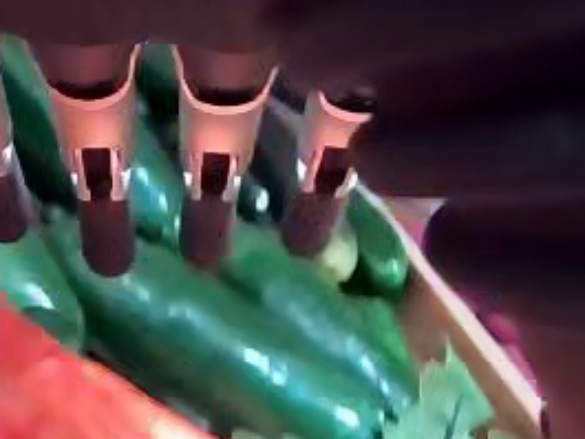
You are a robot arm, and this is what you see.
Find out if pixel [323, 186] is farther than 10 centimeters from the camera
yes
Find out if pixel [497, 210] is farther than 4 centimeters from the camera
yes
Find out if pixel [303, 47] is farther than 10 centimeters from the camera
no
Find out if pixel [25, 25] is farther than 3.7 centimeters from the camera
yes
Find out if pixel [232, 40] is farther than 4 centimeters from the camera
yes
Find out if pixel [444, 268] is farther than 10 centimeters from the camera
no
